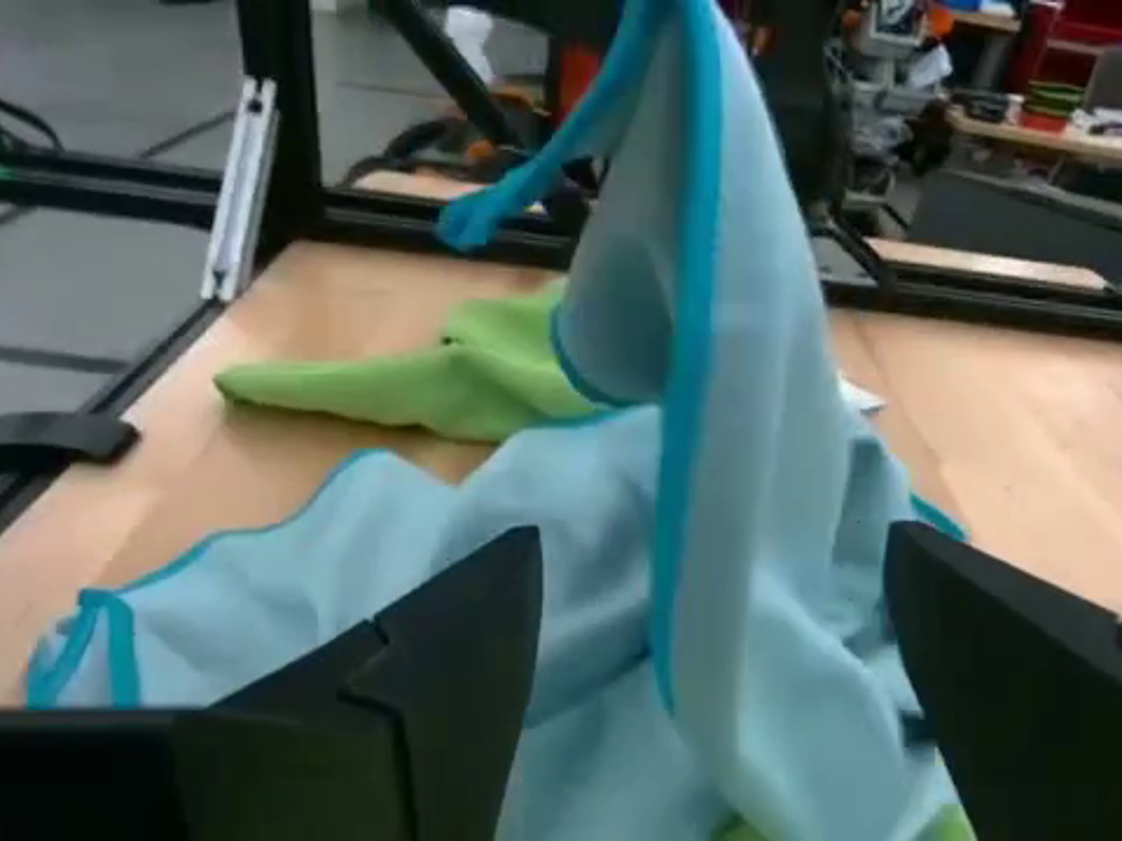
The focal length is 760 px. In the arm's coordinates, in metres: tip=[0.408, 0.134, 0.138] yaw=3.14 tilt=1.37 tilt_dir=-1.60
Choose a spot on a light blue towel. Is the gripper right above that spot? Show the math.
Light blue towel: at (711, 501)
Where the gripper would land: (713, 553)
Gap right in the image ≈ -0.001 m
Gap up in the image ≈ 0.004 m
Image right, in the arm's axes = (cos(yaw), sin(yaw)) = (cos(3.14), sin(3.14)) = (-1.000, 0.002)
Image up, in the arm's axes = (-sin(yaw), cos(yaw)) = (-0.002, -1.000)
Move = gap right × image right + gap up × image up = -0.001 × (-1.000, 0.002) + 0.004 × (-0.002, -1.000) = (0.001, -0.004) m
Goal = tip + move = (0.408, 0.134) + (0.001, -0.004) = (0.409, 0.130) m
Length of the move = √(0.001² + (-0.004)²) = 0.004 m
Lined up (within 0.02 m)? 0.004 < 0.02, so yes
